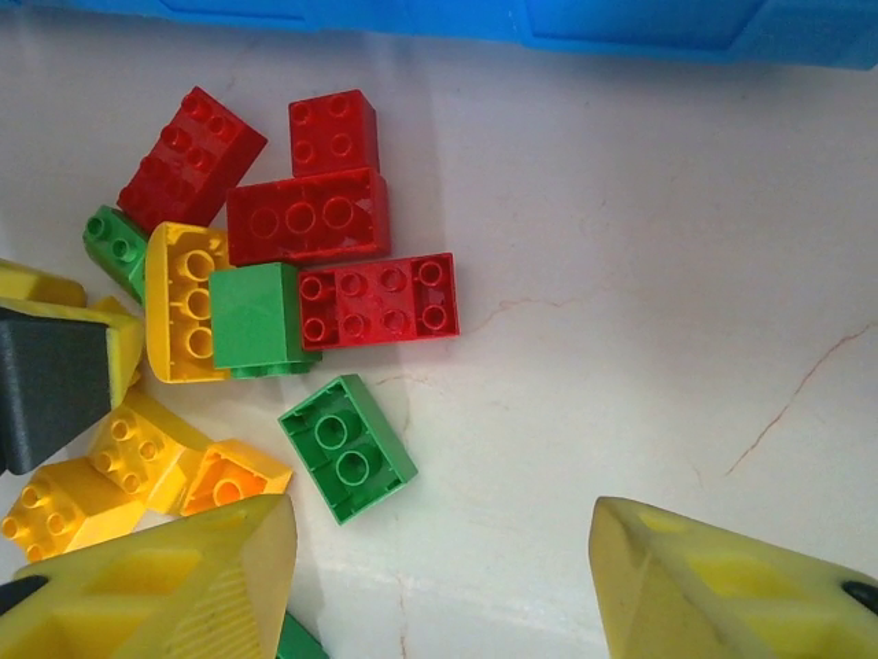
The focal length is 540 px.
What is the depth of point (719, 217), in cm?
19.9
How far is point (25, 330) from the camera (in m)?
0.170
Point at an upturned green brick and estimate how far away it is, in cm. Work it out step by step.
Location: (346, 448)
Opposite edges: (315, 393), (380, 499)
Size in the image = √((380 − 315)² + (499 − 393)²) = 124 px
Real size ≈ 4.7 cm
Distance = focal length × real size / size in the image = 540 × 4.7 / 124 = 20.5 cm
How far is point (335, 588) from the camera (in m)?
0.225
